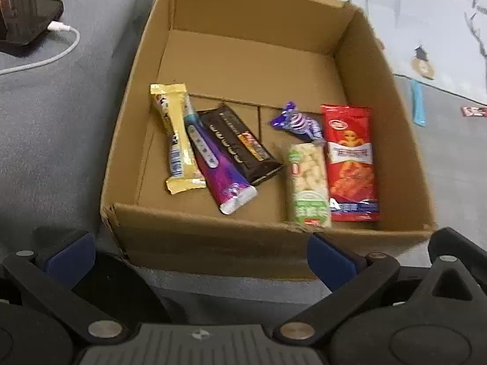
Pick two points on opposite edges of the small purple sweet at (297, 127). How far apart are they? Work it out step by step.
Actual size ≈ 5.6 cm
Endpoints: (281, 113), (317, 143)
Size in the image = √((317 − 281)² + (143 − 113)²) = 47 px
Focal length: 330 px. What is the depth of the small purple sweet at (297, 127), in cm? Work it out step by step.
Distance from the camera = focal length × actual size / size in the image = 330 × 5.6 / 47 = 39.3 cm
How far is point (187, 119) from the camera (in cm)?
35.7
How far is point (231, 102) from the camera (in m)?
0.407
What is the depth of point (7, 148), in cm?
22.6
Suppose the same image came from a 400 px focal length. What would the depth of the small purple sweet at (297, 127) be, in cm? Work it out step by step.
Distance from the camera = focal length × actual size / size in the image = 400 × 5.6 / 47 = 47.7 cm
